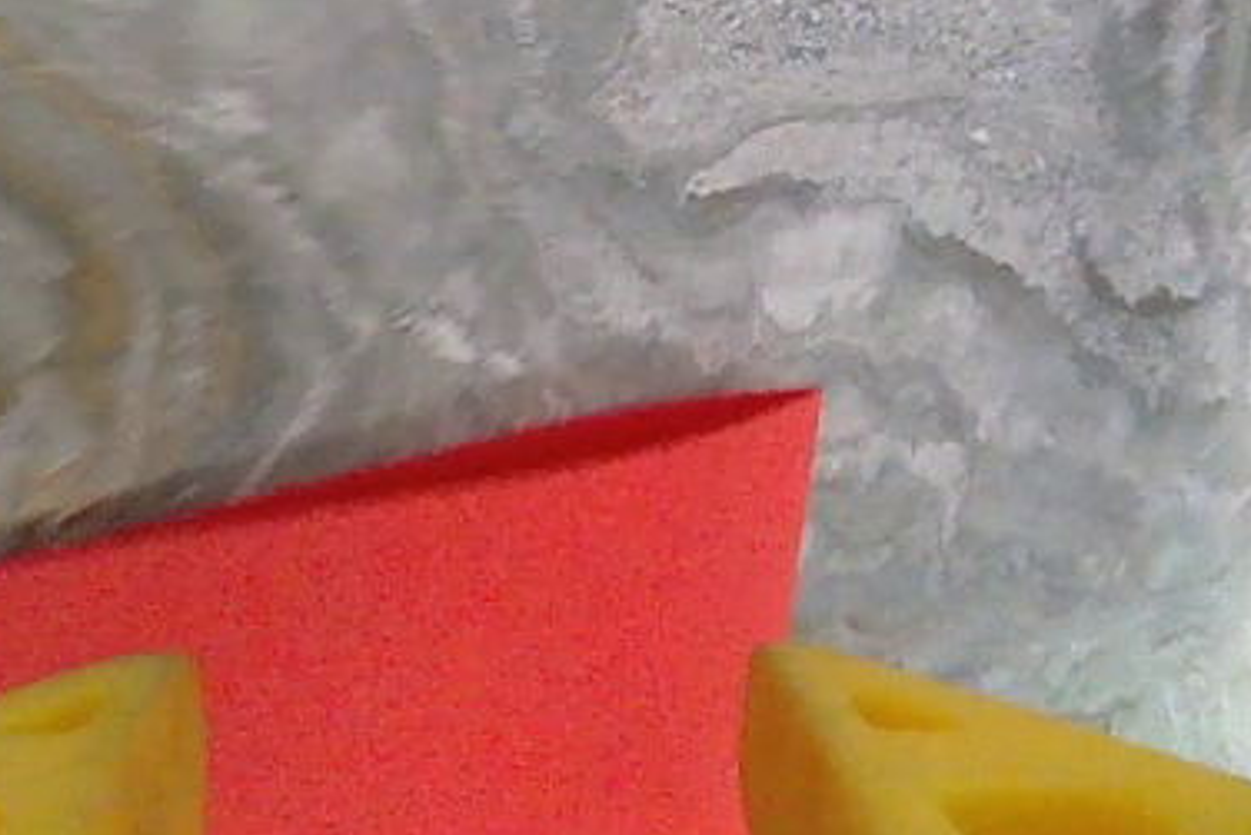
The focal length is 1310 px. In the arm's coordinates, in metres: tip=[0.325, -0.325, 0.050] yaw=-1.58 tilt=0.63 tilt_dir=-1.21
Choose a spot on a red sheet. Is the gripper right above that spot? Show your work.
Red sheet: pixel (474, 653)
Going straight down, the gripper lands at: (248, 531)
Error right in the picture ≈ 0.025 m
Error up in the picture ≈ -0.021 m
Picture right, in the arm's axes = (cos(yaw), sin(yaw)) = (cos(-1.58), sin(-1.58)) = (-0.009, -1.000)
Picture up, in the arm's axes = (-sin(yaw), cos(yaw)) = (1.000, -0.009)
Move = error right · picture right + error up · picture up = 0.025 · (-0.009, -1.000) + (-0.021) · (1.000, -0.009) = (-0.021, -0.025) m
Goal = tip + move = (0.325, -0.325) + (-0.021, -0.025) = (0.304, -0.350) m
Length of the move = √((-0.021)² + (-0.025)²) = 0.033 m
Lined up (within 0.02 m)? 0.033 ≥ 0.02, so no
